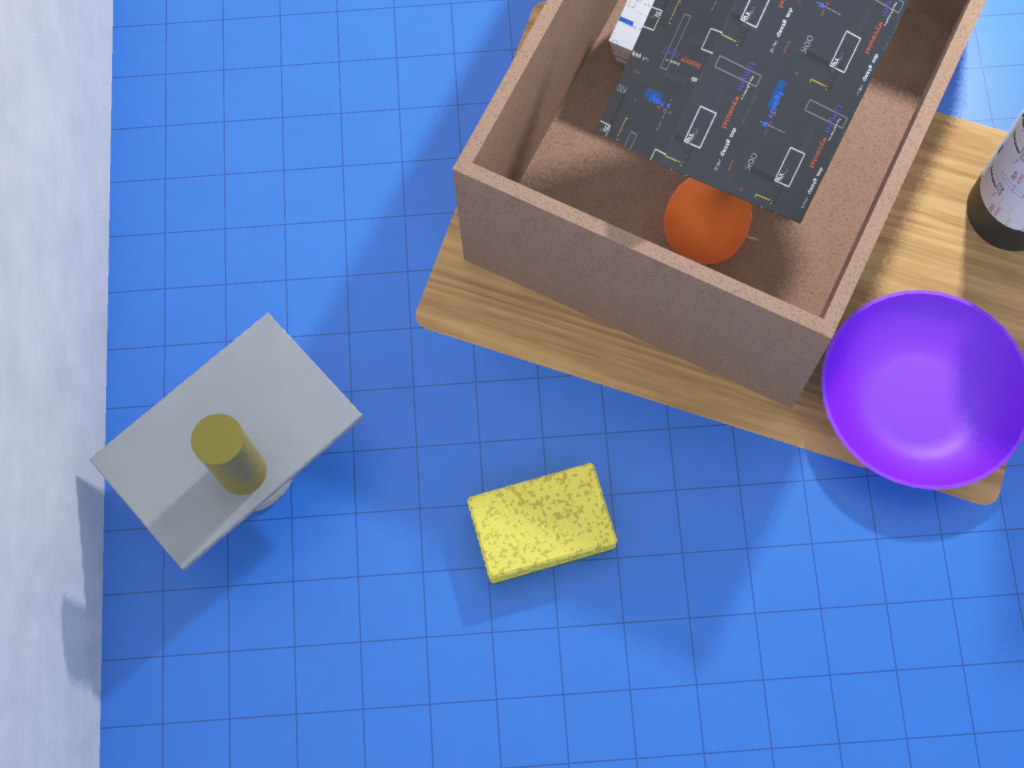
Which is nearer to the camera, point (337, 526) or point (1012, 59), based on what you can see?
point (337, 526)

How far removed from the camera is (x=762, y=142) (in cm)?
103.9

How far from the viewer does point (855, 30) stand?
1.036 meters

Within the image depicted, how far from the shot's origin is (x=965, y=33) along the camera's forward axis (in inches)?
42.81

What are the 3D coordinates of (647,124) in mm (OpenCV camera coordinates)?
(97, -185, 1030)

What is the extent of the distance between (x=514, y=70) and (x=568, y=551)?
36.8 centimetres

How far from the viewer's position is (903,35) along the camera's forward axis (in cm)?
127.7

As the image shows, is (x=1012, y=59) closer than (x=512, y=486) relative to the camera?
No

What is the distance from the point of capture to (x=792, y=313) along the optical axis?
102.1 cm

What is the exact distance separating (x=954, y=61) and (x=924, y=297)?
0.195m

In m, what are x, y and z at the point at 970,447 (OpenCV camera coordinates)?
(0.366, 0.051, 1.154)

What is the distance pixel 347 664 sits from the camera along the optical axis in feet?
3.672

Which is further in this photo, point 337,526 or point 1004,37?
point 1004,37

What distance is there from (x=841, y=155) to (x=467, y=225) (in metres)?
0.340

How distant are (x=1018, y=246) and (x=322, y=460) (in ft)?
1.981

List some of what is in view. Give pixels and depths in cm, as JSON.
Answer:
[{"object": "sponge", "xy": [542, 523], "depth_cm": 112.1}]

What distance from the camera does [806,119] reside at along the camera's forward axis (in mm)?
1048

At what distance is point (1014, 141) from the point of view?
1.104 metres
